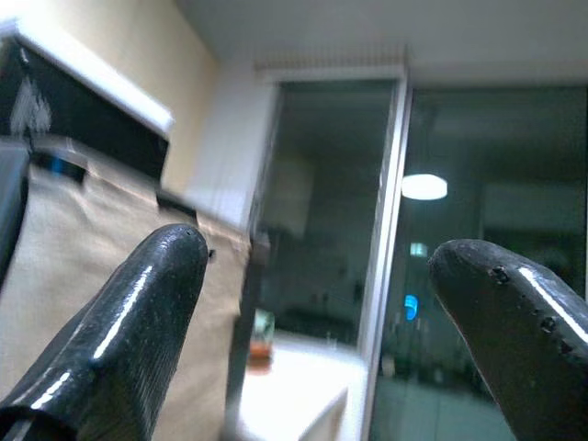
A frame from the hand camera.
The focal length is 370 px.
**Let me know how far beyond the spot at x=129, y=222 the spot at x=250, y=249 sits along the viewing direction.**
26.2 centimetres

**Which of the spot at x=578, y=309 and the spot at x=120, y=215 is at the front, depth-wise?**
the spot at x=578, y=309

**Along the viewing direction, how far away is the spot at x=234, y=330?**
61.4 centimetres

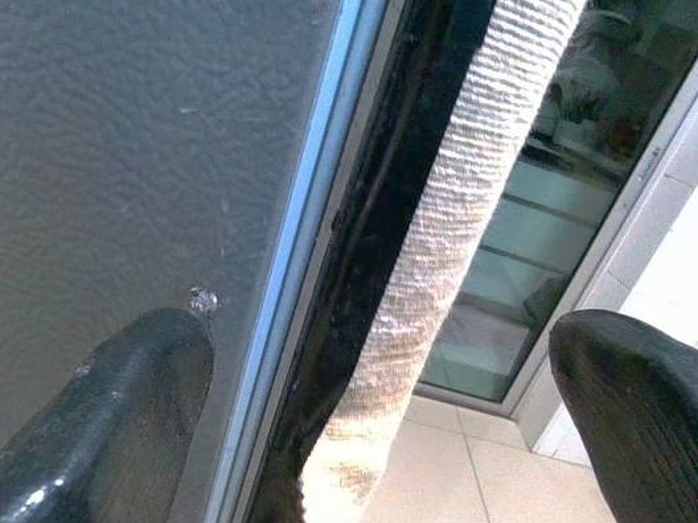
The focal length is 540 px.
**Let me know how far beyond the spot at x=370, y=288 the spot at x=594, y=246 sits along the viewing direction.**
96.9 centimetres

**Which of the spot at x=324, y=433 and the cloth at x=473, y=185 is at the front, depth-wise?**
the cloth at x=473, y=185

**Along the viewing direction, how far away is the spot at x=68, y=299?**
13.1 centimetres

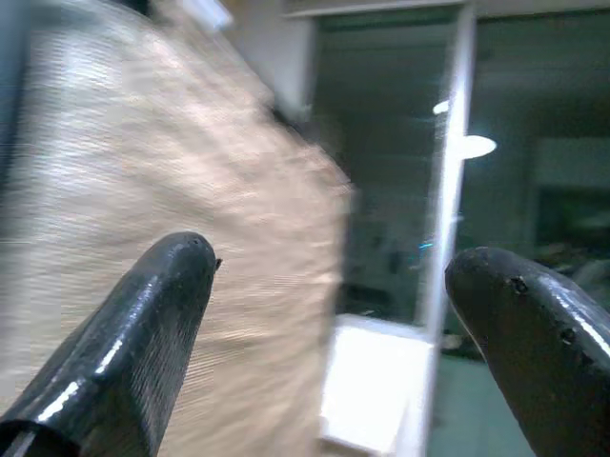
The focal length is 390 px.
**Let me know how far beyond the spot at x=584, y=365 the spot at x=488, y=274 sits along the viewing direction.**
2.1 centimetres

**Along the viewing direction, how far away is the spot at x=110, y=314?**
6.2 centimetres

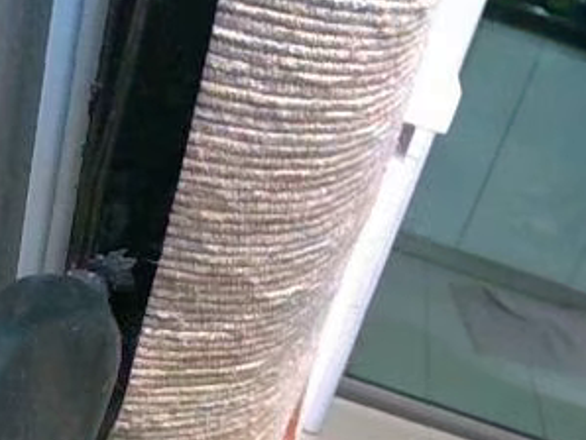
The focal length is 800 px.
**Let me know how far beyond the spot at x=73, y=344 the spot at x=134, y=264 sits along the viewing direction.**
2.2 centimetres

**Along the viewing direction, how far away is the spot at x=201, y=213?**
10.0 centimetres

